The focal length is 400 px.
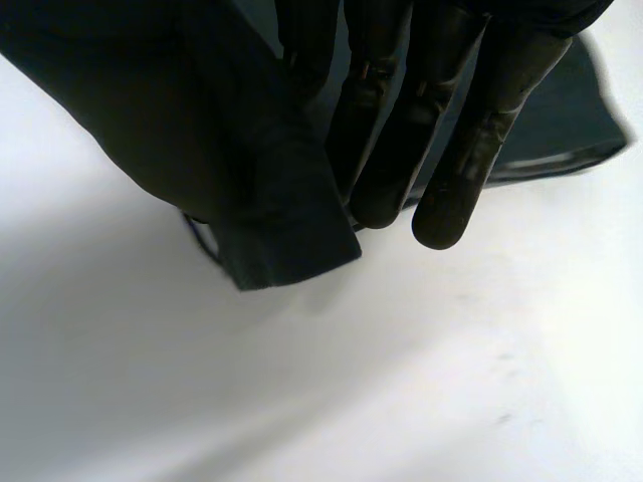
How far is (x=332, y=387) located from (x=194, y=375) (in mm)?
63

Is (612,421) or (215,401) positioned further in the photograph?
(612,421)

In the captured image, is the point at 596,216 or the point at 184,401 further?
the point at 596,216

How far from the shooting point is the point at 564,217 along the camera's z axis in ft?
0.968

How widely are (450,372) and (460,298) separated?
4.2 centimetres

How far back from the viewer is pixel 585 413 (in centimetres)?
25.1

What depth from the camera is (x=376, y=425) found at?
0.189 m

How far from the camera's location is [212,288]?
0.173 metres

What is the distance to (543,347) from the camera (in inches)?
9.83

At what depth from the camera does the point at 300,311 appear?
187 mm

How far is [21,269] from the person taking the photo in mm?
150

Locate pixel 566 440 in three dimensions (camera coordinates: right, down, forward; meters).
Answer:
(0.151, 0.123, 0.238)

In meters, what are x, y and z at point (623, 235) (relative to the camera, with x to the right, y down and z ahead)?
(0.252, -0.002, 0.323)

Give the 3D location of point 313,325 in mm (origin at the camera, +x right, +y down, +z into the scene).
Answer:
(-2, 42, 188)

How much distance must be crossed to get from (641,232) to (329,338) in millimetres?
315

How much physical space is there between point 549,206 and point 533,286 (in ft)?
0.227

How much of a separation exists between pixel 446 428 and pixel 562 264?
15.3 cm

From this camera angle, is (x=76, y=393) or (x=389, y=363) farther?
(x=389, y=363)

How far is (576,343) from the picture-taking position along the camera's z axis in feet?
0.867

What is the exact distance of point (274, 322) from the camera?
18.1cm

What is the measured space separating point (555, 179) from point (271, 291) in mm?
246

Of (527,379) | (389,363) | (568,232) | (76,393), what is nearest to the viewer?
(76,393)

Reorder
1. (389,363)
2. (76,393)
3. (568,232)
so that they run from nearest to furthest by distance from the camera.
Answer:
(76,393) < (389,363) < (568,232)
